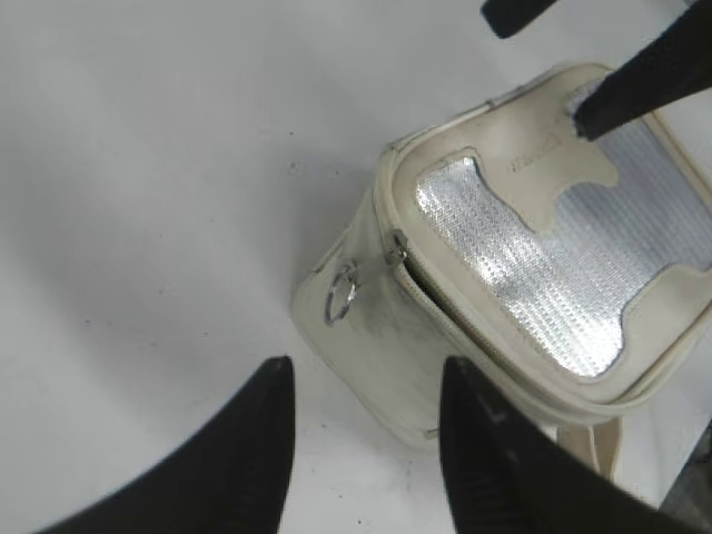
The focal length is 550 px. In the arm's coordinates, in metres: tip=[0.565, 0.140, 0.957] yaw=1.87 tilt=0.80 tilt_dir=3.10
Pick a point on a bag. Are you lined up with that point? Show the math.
Bag: pixel (515, 245)
Spot straight below the gripper: (244, 441)
Gap right in the picture ≈ 0.089 m
Gap up in the picture ≈ 0.075 m
Picture right, in the arm's axes = (cos(yaw), sin(yaw)) = (cos(1.87), sin(1.87)) = (-0.295, 0.956)
Picture up, in the arm's axes = (-sin(yaw), cos(yaw)) = (-0.956, -0.295)
Move = gap right × picture right + gap up × picture up = 0.089 × (-0.295, 0.956) + 0.075 × (-0.956, -0.295) = (-0.098, 0.063) m
New position = tip + move = (0.565, 0.140) + (-0.098, 0.063) = (0.467, 0.203) m
Distance to move = √((-0.098)² + 0.063²) = 0.117 m
Lined up (within 0.02 m)? 0.117 ≥ 0.02, so no
